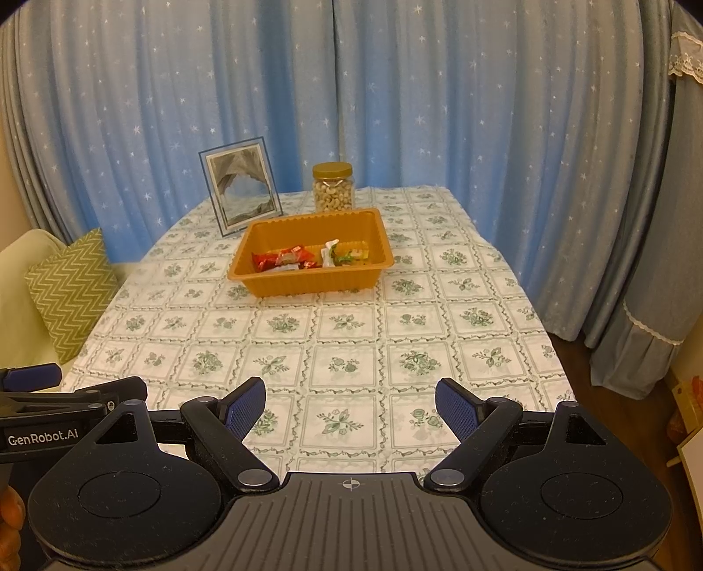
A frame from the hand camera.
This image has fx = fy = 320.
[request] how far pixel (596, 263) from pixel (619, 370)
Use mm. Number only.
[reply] 484
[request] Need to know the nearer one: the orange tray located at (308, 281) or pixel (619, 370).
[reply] orange tray located at (308, 281)
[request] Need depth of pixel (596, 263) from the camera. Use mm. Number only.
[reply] 1102
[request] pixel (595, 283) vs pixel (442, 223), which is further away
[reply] pixel (595, 283)
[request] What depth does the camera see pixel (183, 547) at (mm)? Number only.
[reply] 35
